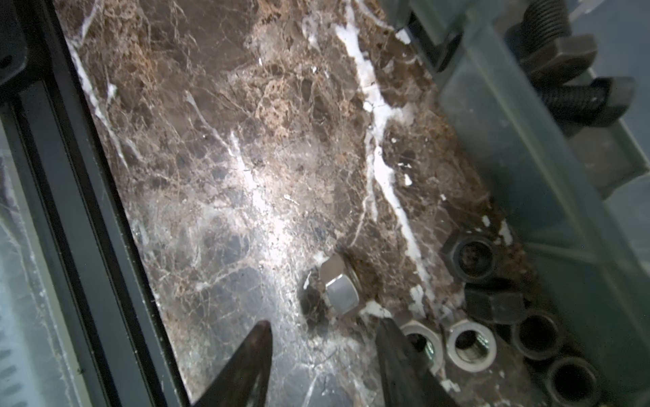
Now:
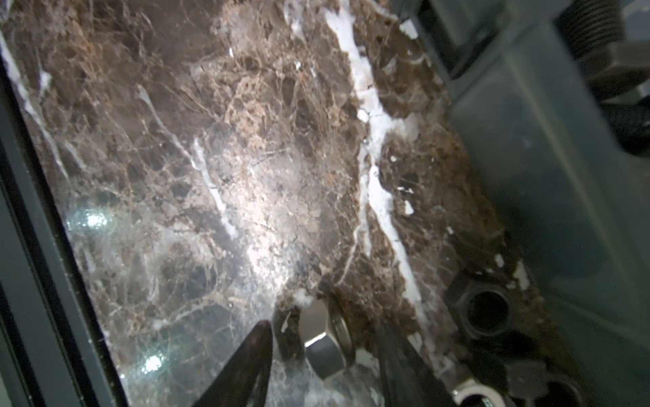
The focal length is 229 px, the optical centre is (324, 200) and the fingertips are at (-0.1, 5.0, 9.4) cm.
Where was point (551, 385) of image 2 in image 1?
[530, 318]
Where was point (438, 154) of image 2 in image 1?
[431, 134]
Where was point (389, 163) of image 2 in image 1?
[390, 144]
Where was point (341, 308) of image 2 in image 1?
[354, 266]
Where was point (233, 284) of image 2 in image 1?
[262, 249]
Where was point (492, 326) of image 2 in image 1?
[480, 272]
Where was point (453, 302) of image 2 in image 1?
[447, 254]
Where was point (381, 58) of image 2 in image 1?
[381, 60]
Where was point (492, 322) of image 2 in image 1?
[480, 269]
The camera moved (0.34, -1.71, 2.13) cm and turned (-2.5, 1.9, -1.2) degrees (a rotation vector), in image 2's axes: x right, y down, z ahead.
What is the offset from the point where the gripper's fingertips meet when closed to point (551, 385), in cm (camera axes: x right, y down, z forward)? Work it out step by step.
Match in image 1: (530, 318)
Lens distortion: small
Without the rotation = (530, 318) rotated by (2.5, -1.9, 1.2) degrees = (510, 307)
Disparity in y = 307 − 385 = -78 px
Pixels from centre = 307 − 200 = 107 px
Depth = (focal length × move down − pixels from centre × move ahead) / disparity = (229 × (-1.71) − 107 × 2.13) / (-78) = (-391.59 − 227.91) / (-78) = -619.5 / (-78) = 7.9 cm
Right of the camera ≈ 7.9 cm
Down from the camera ≈ 6.0 cm
Offset = (right, down, depth) − fingertips = (7.9, 6.0, 7.9) − (-0.1, 5.0, 9.4) = (8.0, 1.0, -1.5) cm
Would the fingertips close on that exact spot? no
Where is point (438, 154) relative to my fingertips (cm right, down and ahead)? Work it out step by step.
Match in image 1: (431, 134)
Lens distortion: small, but non-square pixels can throw off triangulation
Estimated depth ≈ 9.6 cm
Right of the camera = (x − centre x) × depth / focal length = (438 − 324) × 9.6 / 229 = 4.8 cm
Down from the camera = (y − centre y) × depth / focal length = (154 − 200) × 9.6 / 229 = -1.9 cm
Offset = (right, down, depth) − fingertips = (4.8, -1.9, 9.6) − (-0.1, 5.0, 9.4) = (4.9, -6.9, 0.2) cm
Would the fingertips close on that exact spot? no
